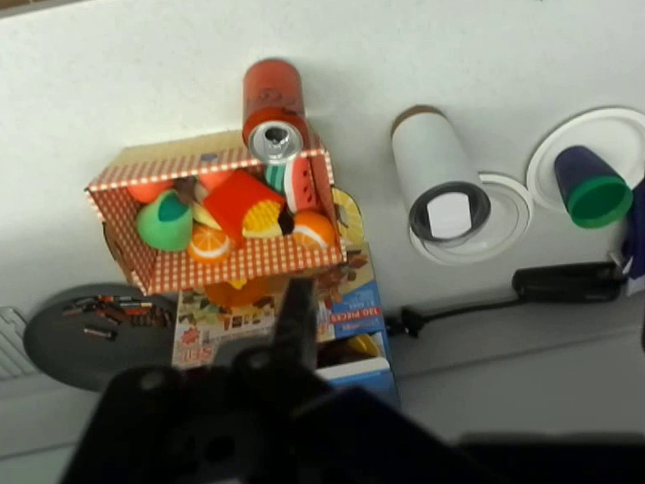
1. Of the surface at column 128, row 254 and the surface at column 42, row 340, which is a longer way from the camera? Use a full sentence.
Of the surface at column 128, row 254 and the surface at column 42, row 340, the camera is farther from the surface at column 42, row 340.
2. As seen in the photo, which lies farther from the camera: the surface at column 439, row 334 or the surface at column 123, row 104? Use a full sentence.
As for the surface at column 439, row 334 and the surface at column 123, row 104, the farther away is the surface at column 439, row 334.
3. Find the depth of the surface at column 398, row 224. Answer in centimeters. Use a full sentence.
Along the camera's viewing axis, the surface at column 398, row 224 is 88.2 cm out.
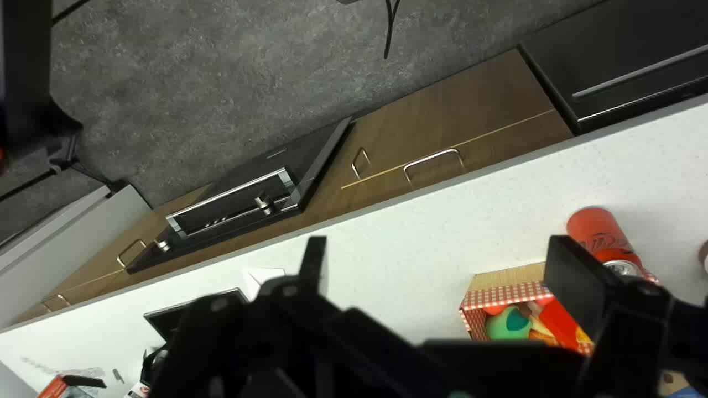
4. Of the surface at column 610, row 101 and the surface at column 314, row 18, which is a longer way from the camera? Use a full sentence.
Of the surface at column 610, row 101 and the surface at column 314, row 18, the camera is farther from the surface at column 314, row 18.
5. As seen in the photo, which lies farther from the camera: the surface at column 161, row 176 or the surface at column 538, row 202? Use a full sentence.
As for the surface at column 161, row 176 and the surface at column 538, row 202, the farther away is the surface at column 161, row 176.
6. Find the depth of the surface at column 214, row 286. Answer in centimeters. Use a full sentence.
Along the camera's viewing axis, the surface at column 214, row 286 is 92.4 cm out.
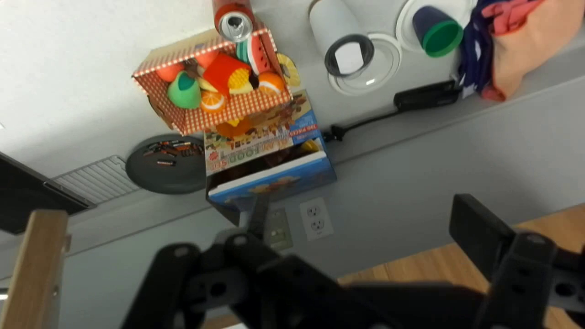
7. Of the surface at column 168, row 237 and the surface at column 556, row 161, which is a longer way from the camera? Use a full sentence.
Of the surface at column 168, row 237 and the surface at column 556, row 161, the camera is farther from the surface at column 168, row 237.
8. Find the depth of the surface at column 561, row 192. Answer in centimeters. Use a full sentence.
Along the camera's viewing axis, the surface at column 561, row 192 is 70.5 cm out.
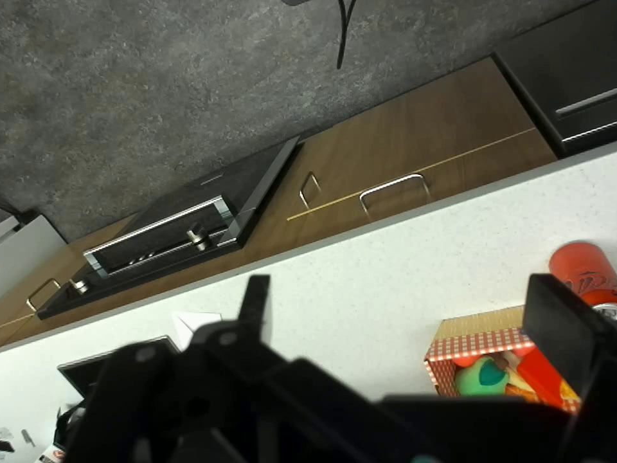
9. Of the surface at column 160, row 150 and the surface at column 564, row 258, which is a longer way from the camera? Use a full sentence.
Of the surface at column 160, row 150 and the surface at column 564, row 258, the camera is farther from the surface at column 160, row 150.
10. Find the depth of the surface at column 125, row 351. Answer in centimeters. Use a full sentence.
Along the camera's viewing axis, the surface at column 125, row 351 is 10.8 cm out.
